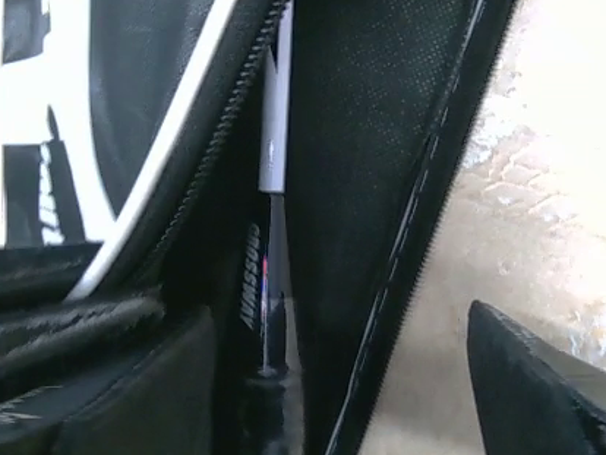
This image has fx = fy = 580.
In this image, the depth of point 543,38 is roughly 0.158 m.
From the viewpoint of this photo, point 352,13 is 0.177 m away.
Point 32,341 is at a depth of 0.092 m.
